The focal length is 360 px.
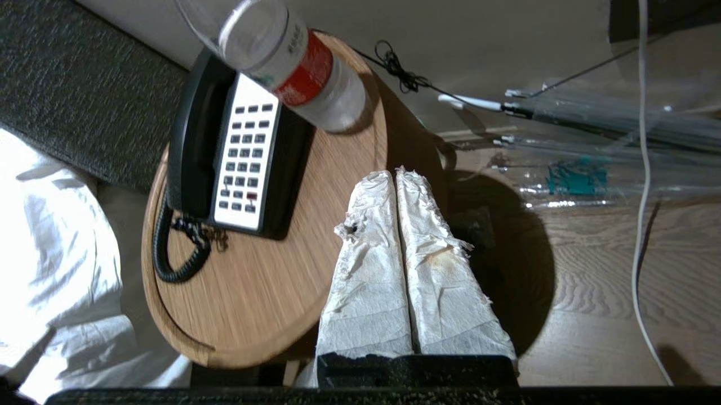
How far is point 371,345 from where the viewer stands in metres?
0.07

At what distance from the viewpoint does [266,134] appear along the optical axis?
0.36 meters

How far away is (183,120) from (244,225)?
0.452 feet

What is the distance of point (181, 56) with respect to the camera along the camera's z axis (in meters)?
0.70

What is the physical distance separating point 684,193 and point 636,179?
3.40 inches

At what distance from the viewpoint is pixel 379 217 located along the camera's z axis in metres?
0.10

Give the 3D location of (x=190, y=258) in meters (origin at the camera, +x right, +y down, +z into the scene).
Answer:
(-0.203, 0.064, 0.429)

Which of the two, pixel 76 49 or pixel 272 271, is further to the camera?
pixel 76 49

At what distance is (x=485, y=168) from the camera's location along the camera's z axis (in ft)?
2.93

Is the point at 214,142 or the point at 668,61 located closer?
the point at 214,142

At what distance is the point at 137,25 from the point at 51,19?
0.12m

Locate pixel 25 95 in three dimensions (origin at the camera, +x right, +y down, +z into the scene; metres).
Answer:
(-0.498, -0.163, 0.531)

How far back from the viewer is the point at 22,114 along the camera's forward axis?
52.9 centimetres

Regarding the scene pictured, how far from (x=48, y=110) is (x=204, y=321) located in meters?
0.44

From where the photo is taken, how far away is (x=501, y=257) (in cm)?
81.8

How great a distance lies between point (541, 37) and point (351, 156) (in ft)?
1.23

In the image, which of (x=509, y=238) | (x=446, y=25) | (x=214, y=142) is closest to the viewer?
(x=214, y=142)

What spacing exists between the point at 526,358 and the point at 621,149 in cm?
44.7

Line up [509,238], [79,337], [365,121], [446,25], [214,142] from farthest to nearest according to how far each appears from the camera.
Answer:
1. [509,238]
2. [79,337]
3. [446,25]
4. [214,142]
5. [365,121]

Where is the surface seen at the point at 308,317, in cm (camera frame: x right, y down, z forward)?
(-4.7, 10.0, 32.2)

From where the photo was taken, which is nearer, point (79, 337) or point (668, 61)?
point (668, 61)

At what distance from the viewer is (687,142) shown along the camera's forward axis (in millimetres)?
566

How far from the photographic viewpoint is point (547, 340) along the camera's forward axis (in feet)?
2.40
